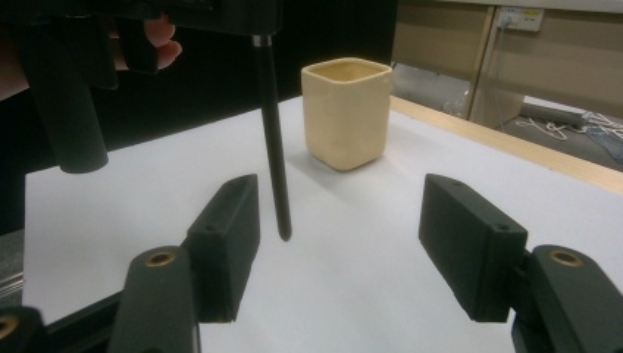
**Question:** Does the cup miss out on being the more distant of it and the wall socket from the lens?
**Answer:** Yes

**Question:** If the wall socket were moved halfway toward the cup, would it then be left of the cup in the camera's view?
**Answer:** No

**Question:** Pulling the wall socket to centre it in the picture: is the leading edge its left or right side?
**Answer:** Left

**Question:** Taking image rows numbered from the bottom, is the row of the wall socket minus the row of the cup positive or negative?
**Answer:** Positive

